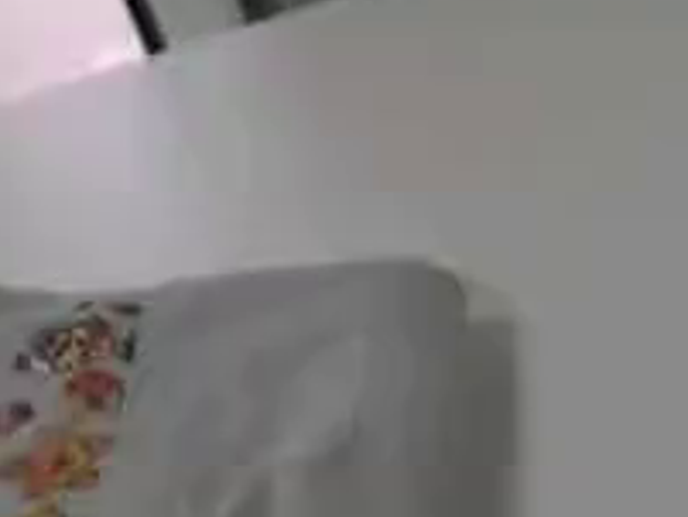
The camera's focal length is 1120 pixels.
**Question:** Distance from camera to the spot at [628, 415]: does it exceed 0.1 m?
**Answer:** yes

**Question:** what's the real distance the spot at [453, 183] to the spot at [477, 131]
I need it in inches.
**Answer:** 1.4

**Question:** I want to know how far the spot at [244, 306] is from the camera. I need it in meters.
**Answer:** 0.319

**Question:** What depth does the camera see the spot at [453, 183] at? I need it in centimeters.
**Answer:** 38.4

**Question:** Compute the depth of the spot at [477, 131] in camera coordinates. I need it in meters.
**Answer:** 0.410

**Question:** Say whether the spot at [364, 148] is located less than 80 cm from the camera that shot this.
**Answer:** yes

